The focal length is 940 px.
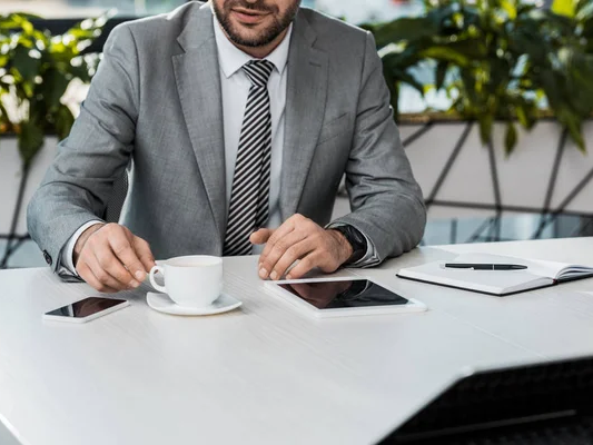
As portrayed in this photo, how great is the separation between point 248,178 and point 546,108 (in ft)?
6.44

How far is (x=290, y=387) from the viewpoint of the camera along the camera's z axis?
97cm

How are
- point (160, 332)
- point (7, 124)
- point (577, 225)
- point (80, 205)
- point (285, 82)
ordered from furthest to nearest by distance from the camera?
point (577, 225)
point (7, 124)
point (285, 82)
point (80, 205)
point (160, 332)

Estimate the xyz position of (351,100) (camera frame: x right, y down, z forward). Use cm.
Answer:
(11, -26, 199)

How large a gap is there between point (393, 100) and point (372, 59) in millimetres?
1218

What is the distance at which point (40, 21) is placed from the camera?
3.50 meters

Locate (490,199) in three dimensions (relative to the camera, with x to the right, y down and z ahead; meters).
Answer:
(0.71, -0.08, 3.47)

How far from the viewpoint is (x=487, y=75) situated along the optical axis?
3.40 m

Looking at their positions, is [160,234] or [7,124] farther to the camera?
[7,124]

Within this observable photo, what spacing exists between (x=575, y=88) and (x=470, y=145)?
1.37 ft

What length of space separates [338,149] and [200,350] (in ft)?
3.12

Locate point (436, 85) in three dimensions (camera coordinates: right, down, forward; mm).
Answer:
(502, -493, 3385)

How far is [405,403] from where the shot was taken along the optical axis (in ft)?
3.06

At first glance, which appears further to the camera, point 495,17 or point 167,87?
point 495,17

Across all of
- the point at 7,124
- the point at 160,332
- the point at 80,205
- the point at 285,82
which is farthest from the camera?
the point at 7,124

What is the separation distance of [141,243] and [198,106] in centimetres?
54

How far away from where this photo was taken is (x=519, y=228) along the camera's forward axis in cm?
407

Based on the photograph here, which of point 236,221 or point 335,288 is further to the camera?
point 236,221

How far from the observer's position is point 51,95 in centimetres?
295

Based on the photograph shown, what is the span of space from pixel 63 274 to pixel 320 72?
2.57 feet

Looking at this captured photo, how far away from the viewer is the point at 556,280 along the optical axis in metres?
1.43

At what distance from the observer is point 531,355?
109 centimetres

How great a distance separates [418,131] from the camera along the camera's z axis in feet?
10.9
